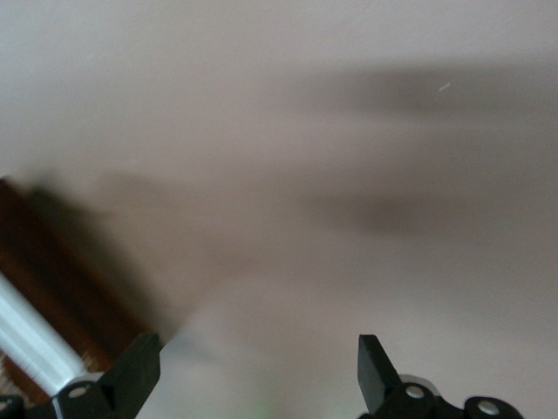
lateral correction for the smooth silver metal handle located at column 31, row 346 = left
